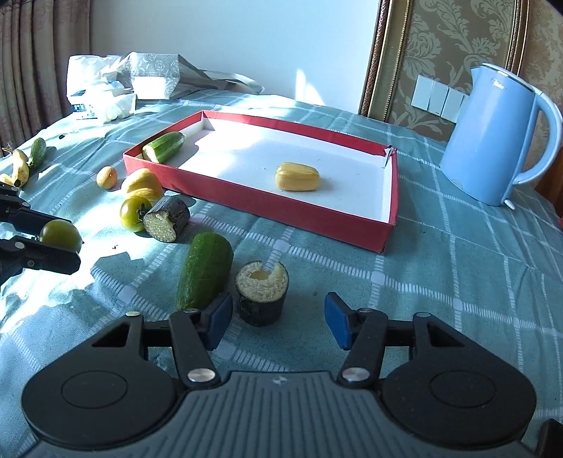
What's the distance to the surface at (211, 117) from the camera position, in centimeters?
40.5
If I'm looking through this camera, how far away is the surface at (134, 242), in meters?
0.220
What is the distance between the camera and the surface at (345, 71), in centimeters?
63.4
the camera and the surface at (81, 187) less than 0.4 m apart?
yes
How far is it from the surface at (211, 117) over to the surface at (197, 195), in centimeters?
20.9
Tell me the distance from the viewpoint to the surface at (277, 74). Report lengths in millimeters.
714
